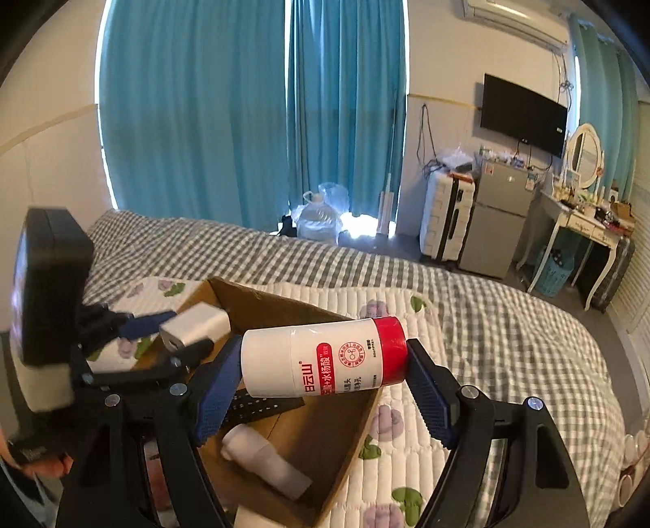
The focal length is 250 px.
Estimate how far the red cap @ (393,351) lies from the box @ (345,431) in the physical scene. In m, please. Answer: roughly 0.19 m
Depth estimate for the grey checked cover @ (508,325), please. In m, please. Answer: roughly 0.30 m
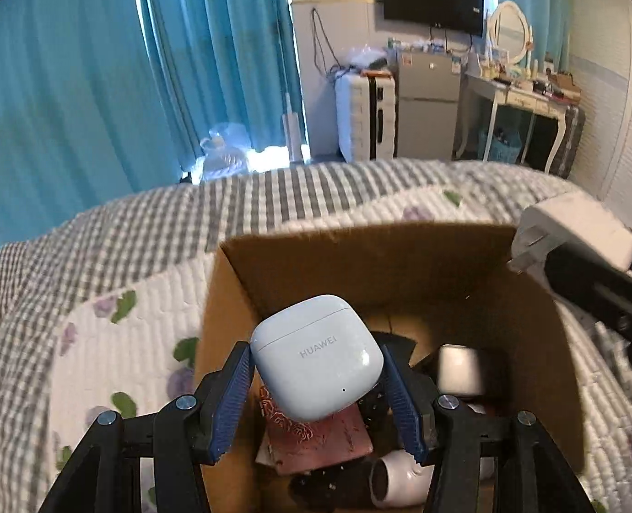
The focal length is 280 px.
Estimate how far pixel (234,364) lies from the open cardboard box @ (372,261) in the physical scene. In m, please. Answer: roughly 0.13 m
Depth estimate for the pink packet @ (321,439), please. In m, please. Answer: roughly 0.16 m
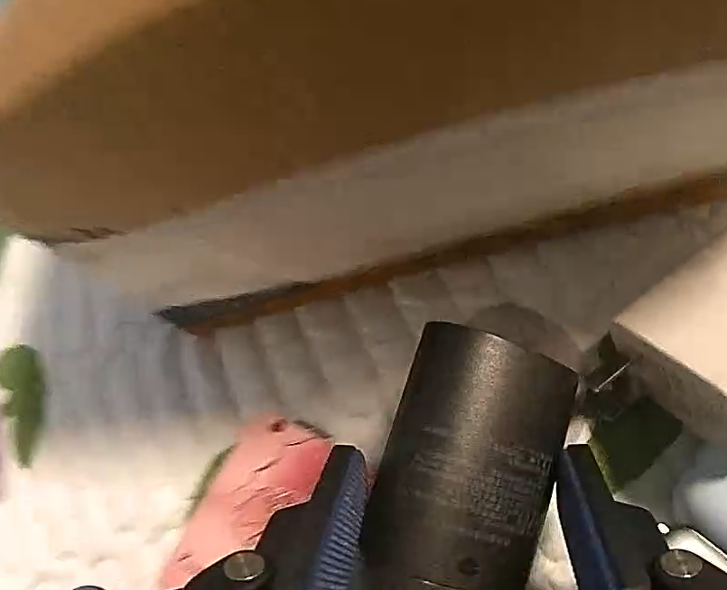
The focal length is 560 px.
Estimate how far the black cylinder @ (470,471) lies from the open cardboard box @ (388,63) in the physical scene. In m, please. Answer: roughly 0.08 m
Depth estimate for the open cardboard box @ (388,63), please. In m, please. Answer: roughly 0.09 m
